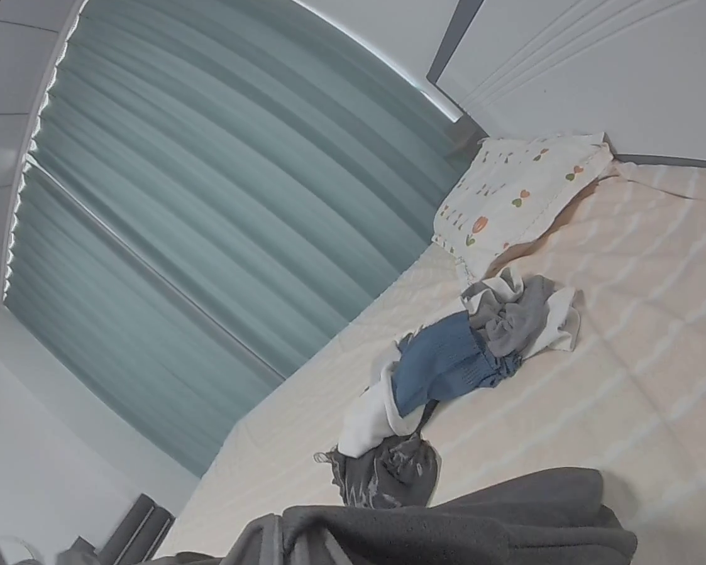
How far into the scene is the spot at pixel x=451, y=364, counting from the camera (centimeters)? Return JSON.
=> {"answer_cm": 50.4}
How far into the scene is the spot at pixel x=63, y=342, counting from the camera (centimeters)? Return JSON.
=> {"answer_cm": 209.5}
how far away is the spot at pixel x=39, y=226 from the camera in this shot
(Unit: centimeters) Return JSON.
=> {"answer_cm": 178.6}
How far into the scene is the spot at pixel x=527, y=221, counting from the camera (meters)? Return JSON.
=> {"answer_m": 0.677}
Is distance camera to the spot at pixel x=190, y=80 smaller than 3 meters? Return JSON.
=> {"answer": true}
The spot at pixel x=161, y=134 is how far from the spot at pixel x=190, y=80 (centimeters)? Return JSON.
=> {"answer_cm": 33.8}
